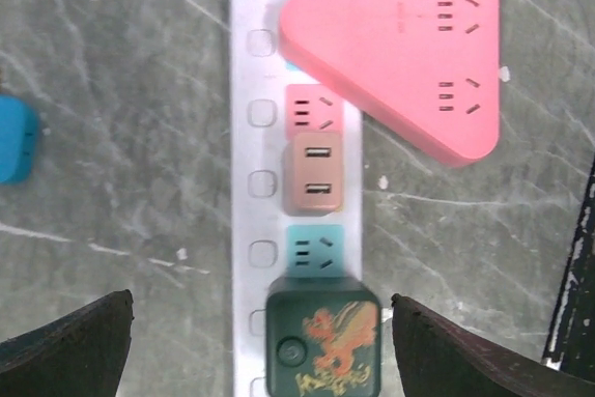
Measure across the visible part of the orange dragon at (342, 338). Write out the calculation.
Real size: about 3.0 cm
Endpoints: (338, 312), (349, 372)
Size in the image = sqrt((349 - 338)^2 + (372 - 312)^2) = 61 px
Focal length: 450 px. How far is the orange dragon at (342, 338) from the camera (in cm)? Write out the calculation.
Distance from the camera = focal length * real size / size in the image = 450 * 3.0 / 61 = 22.1 cm
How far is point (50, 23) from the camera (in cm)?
29.4
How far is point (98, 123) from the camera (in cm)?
29.8
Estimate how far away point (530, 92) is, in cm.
29.4
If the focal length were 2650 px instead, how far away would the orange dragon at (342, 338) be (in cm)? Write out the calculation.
Distance from the camera = focal length * real size / size in the image = 2650 * 3.0 / 61 = 130.3 cm
